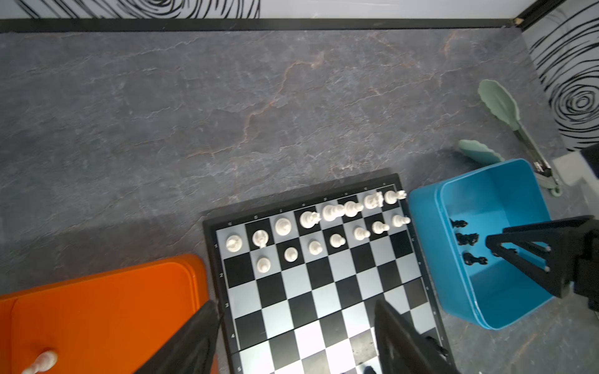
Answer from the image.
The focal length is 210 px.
**If this photo were placed immediately to the right of another photo, would the orange tray located at 104,318 be closer to the join than to this photo's outer edge?**
Yes.

**As a diptych made by cutting this image in two, which panel shows the part of the orange tray located at 104,318, left or right?**
Left.

